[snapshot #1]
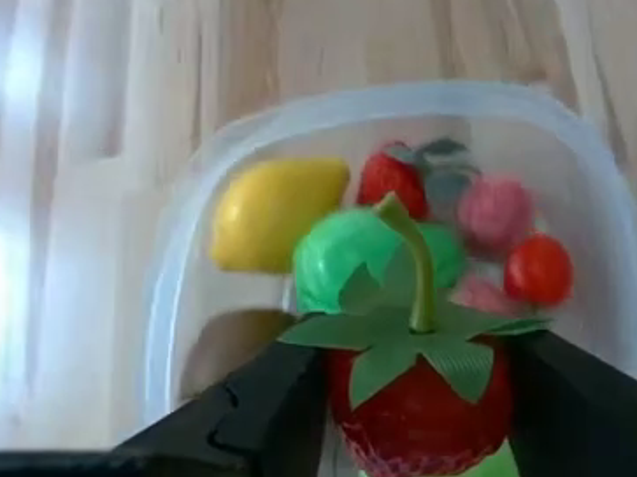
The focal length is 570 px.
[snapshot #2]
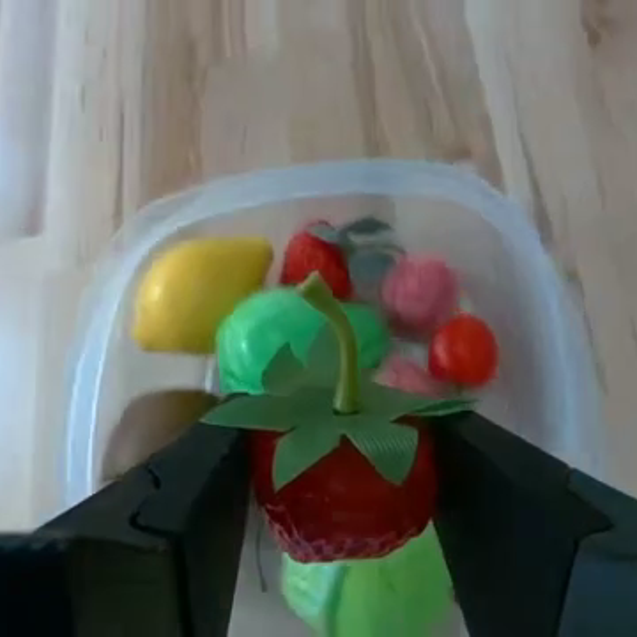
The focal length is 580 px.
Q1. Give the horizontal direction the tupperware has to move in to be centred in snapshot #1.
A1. left

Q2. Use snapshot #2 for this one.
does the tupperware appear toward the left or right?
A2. right

